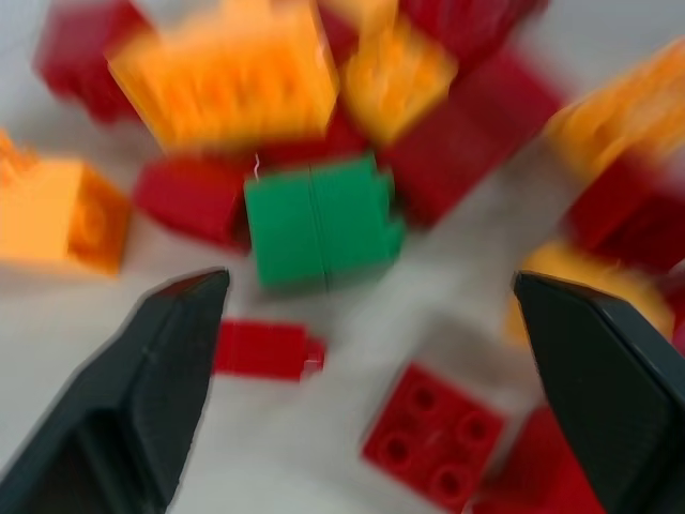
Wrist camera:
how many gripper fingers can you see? there are two gripper fingers in view.
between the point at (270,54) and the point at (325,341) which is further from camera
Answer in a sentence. Between the point at (270,54) and the point at (325,341), the one lying at greater depth is the point at (325,341).
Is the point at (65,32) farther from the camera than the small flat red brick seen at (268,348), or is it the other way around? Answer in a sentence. Seen from the camera, of the point at (65,32) and the small flat red brick seen at (268,348) the further one is the point at (65,32).
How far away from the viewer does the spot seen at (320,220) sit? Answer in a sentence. The spot seen at (320,220) is at a depth of 12.0 cm.
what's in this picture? a bunch of red, yellow-orange and green toy bricks are scattered on a pale surface, with two dark gripper fingers reaching in from the bottom corners.
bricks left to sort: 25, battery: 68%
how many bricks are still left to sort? 25 bricks
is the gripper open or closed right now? the gripper is open.
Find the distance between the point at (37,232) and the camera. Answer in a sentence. From where the picture was taken, the point at (37,232) is about 12.4 cm away.
